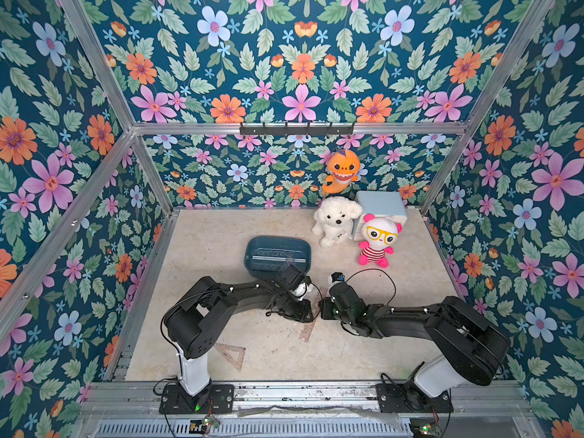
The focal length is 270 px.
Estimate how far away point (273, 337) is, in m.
0.865
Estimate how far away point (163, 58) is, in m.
0.787
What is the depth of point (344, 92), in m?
0.873
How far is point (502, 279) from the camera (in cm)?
84.0
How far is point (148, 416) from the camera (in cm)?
73.1
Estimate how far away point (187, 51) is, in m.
0.777
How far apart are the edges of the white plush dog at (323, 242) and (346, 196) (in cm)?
20.9
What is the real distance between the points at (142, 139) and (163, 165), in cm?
12.6
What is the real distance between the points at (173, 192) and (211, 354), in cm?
72.1
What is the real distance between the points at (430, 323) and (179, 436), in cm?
69.4
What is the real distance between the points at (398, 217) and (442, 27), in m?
0.571
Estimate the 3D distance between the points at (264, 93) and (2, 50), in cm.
61.4
